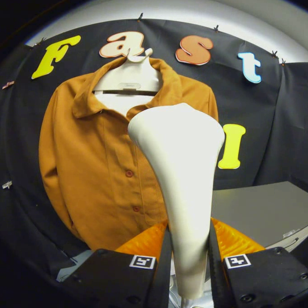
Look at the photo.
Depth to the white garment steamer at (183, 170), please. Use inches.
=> 4.1
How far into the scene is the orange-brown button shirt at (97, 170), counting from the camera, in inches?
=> 11.8
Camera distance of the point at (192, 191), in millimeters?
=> 104
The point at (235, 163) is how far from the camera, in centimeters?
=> 87.0
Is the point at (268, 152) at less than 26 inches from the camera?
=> no
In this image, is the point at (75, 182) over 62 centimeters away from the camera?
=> no
